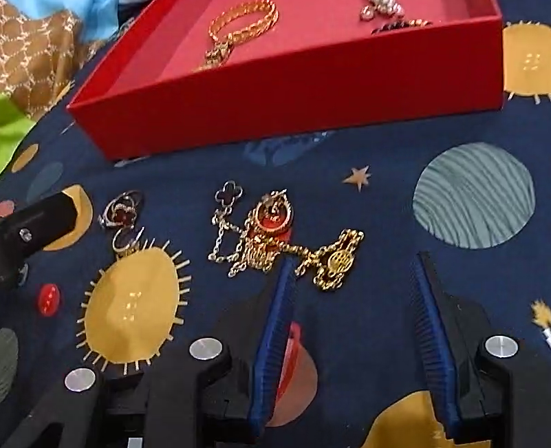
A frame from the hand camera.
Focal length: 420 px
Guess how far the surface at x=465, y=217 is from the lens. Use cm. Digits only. 15.3
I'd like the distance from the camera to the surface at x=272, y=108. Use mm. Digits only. 198
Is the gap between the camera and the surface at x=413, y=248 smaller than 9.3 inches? Yes
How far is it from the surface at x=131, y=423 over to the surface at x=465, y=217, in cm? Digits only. 13.5
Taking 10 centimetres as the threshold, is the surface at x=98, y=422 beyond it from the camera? No
